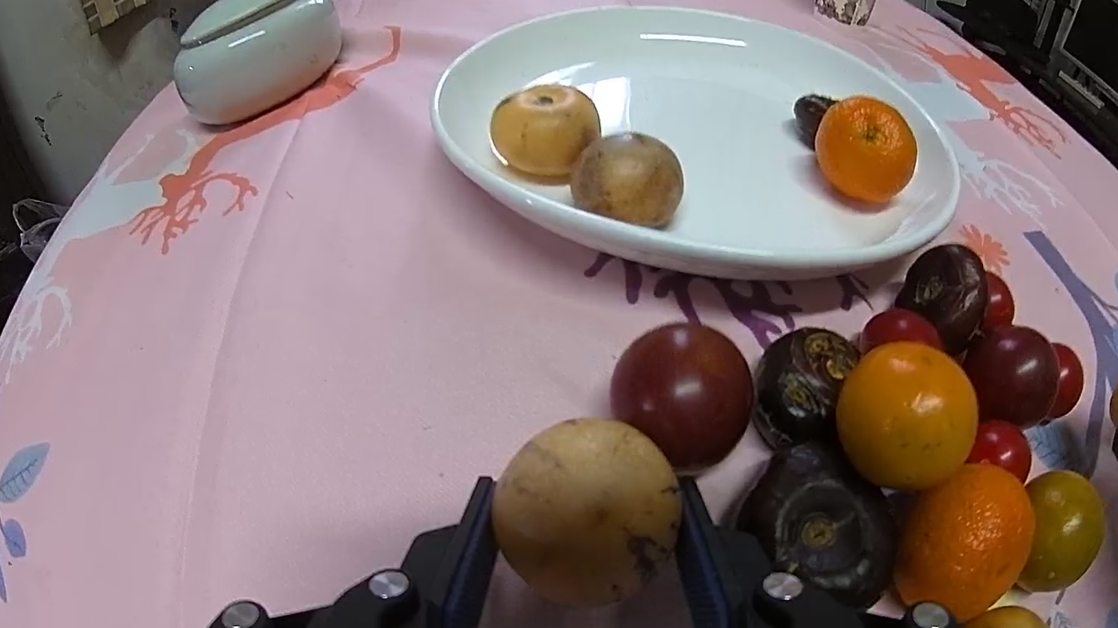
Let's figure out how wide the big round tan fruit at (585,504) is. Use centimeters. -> roughly 4.0 cm
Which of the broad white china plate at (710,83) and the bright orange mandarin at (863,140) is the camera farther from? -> the broad white china plate
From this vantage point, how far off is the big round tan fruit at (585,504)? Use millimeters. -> roughly 96 mm
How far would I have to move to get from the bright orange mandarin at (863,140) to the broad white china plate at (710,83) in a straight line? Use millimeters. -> roughly 127 mm
